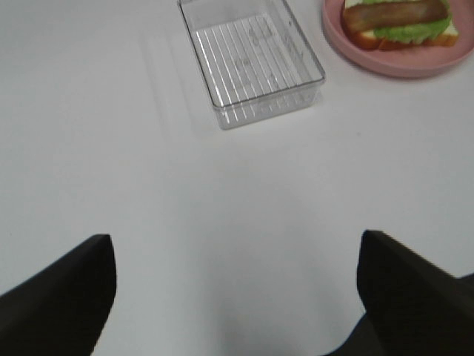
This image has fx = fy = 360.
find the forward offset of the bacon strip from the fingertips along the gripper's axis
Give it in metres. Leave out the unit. 0.407
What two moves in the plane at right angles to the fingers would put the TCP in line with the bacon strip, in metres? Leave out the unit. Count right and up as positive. (0.168, 0.077)
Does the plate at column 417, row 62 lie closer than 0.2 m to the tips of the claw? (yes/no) no
